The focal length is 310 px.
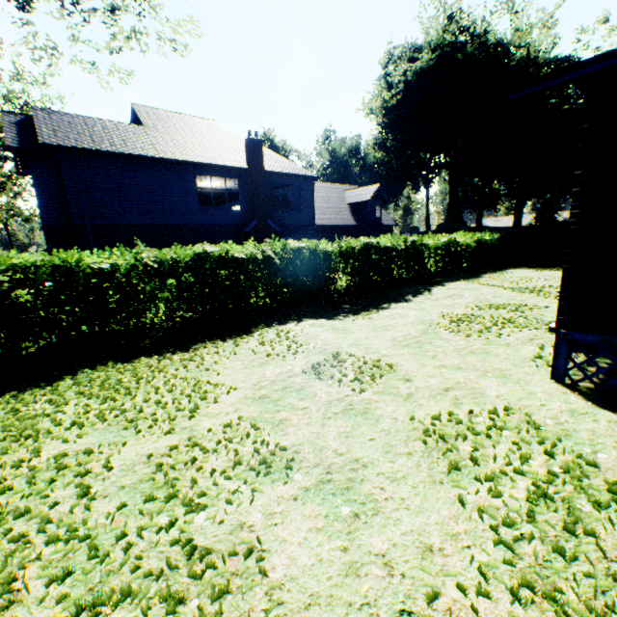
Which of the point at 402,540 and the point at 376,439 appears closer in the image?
the point at 402,540

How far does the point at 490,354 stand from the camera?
6.71 metres

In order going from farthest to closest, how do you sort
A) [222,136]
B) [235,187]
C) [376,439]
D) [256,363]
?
[235,187] > [222,136] > [256,363] > [376,439]

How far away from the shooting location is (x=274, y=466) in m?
3.43

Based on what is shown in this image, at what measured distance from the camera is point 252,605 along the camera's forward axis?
2119mm

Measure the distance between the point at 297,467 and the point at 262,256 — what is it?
26.5 ft

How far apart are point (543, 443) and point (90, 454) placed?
5.34 m

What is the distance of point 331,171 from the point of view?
7200 cm

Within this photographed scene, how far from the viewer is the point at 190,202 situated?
59.2 feet

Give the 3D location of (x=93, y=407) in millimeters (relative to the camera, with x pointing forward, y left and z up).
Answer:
(4824, 3354, -1545)

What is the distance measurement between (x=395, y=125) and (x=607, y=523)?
57.3 metres

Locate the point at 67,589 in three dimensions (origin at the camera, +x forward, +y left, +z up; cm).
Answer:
(229, 178, -208)

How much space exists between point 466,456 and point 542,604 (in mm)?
1418

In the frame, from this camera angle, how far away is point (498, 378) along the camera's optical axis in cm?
541

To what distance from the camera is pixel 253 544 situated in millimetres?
2557

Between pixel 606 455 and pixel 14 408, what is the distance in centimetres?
814

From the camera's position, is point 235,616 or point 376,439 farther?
point 376,439

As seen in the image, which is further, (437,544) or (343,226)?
(343,226)

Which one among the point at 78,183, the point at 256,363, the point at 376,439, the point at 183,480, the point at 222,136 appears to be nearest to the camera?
the point at 183,480

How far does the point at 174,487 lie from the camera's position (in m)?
3.15

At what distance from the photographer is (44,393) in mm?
5348

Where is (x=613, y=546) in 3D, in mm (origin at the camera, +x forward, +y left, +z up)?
(2373, -2347, -1828)

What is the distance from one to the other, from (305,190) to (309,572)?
23.4m
